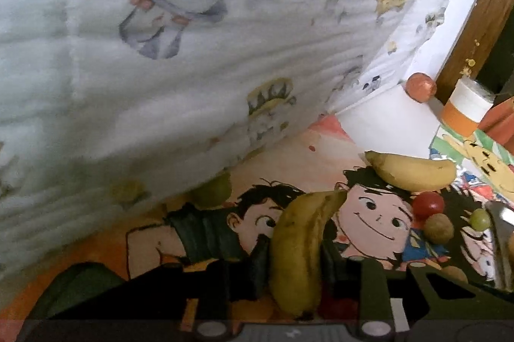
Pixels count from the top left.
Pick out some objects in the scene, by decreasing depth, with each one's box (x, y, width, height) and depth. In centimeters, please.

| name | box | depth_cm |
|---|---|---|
| brown round fruit | [405, 73, 31, 30] | 49.5 |
| orange and white cup | [441, 76, 54, 61] | 42.6 |
| green fruit | [470, 208, 21, 24] | 26.1 |
| red tomato | [412, 191, 33, 28] | 23.8 |
| brown round fruit | [423, 213, 32, 32] | 21.9 |
| green fruit | [189, 170, 43, 40] | 17.1 |

